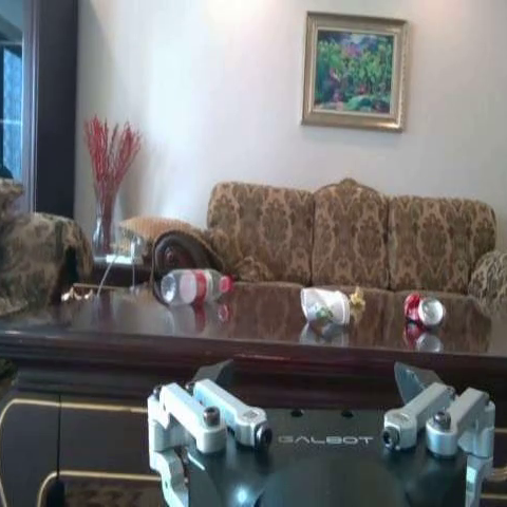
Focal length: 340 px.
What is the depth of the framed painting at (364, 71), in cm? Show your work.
Actual span ≈ 79.3 cm
Edges: (304, 68), (404, 74)
Span in pixels = √((404 - 304)² + (74 - 68)²) = 100 px
Depth = focal length × actual span / span in pixels = 340 × 79.3 / 100 = 269.6 cm
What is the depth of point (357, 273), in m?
2.368
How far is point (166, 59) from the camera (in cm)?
273.1
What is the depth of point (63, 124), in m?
2.568
